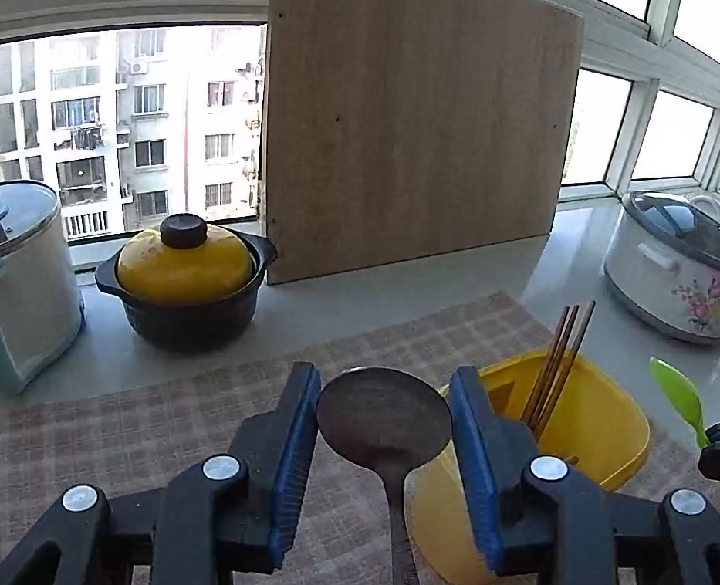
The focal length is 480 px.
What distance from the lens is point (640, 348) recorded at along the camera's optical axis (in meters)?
0.58

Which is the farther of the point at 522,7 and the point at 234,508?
the point at 522,7

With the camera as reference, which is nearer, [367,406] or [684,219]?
[367,406]

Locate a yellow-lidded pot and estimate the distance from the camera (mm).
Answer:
(185, 283), 439 mm

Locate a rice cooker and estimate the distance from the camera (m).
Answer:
[687,273], 0.533 m

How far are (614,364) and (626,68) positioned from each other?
0.71 meters

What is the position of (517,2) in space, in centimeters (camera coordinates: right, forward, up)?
(23.2, 58.4, 42.8)

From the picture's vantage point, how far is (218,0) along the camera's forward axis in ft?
1.44

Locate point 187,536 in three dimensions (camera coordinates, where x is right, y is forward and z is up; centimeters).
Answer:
(-2.8, 6.6, -4.0)

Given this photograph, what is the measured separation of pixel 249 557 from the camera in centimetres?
7.2

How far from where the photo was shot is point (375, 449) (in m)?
0.11

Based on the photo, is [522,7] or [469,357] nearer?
[469,357]

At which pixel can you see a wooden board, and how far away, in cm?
[417,110], 59.3 cm

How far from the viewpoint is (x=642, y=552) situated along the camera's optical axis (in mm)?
65

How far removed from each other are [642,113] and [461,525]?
44.38 inches

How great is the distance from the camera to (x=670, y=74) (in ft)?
3.06

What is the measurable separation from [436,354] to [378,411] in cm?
42.1

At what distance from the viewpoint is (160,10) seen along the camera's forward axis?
0.43m

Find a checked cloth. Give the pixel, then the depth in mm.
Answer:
(146, 427), 388 mm

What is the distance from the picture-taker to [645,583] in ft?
0.21

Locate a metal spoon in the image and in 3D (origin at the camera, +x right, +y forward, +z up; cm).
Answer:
[384, 427], at (0.6, 11.5, -3.4)

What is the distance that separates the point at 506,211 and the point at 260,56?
46.3 centimetres

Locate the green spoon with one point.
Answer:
(678, 397)
